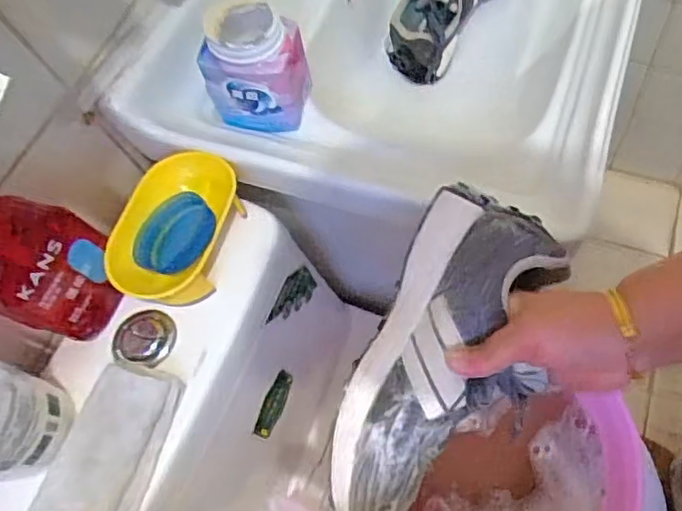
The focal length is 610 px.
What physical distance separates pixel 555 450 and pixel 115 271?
20.08 inches

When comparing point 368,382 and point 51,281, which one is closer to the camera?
point 368,382

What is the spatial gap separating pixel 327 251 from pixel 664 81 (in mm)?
775

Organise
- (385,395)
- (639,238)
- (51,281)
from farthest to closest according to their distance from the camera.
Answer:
(639,238) > (51,281) > (385,395)

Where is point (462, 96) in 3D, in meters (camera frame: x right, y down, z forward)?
(0.182, -0.235, 0.863)

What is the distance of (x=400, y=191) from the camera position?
0.588 metres

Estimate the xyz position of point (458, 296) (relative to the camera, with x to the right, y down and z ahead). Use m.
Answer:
(0.080, 0.027, 0.397)

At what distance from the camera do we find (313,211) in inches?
27.02

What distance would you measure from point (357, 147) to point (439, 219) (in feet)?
0.828

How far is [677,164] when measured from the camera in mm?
1293

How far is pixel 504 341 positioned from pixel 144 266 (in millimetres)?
356

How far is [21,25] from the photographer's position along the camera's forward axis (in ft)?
1.836

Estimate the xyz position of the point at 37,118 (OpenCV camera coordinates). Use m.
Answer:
(-0.271, -0.129, 0.617)

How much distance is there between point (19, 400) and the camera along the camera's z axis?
0.534 metres

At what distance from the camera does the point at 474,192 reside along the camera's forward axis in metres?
0.431

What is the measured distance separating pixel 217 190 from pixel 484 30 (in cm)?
46.2

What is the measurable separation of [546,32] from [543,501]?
63.9cm

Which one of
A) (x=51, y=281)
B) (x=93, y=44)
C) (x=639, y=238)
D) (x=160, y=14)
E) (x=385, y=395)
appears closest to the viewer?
(x=385, y=395)

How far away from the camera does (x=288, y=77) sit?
62.7 cm

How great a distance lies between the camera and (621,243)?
55.85 inches

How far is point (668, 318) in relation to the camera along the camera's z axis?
331 mm

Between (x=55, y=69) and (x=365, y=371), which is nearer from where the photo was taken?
(x=365, y=371)

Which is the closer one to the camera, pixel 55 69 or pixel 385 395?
pixel 385 395
